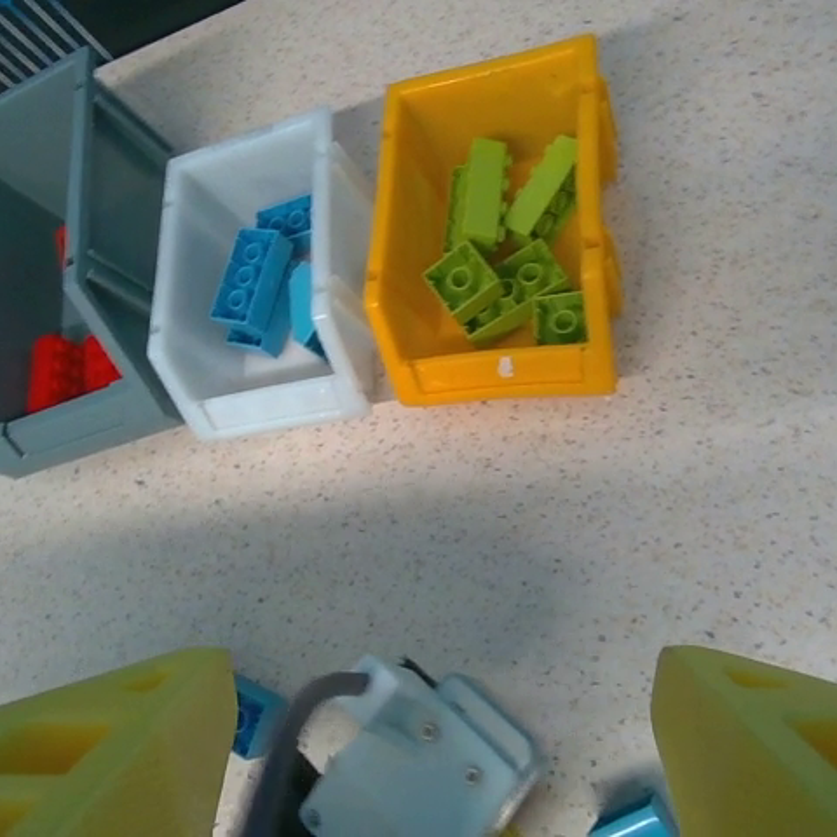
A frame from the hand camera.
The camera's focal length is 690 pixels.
How far is the white bin @ (246, 393) from the end effector fingertips in centimeters? 33.8
Is the orange-yellow bin @ (482, 374) less than 12 centimeters from where the fingers end? Write 1 for yes and 0 for no. 0
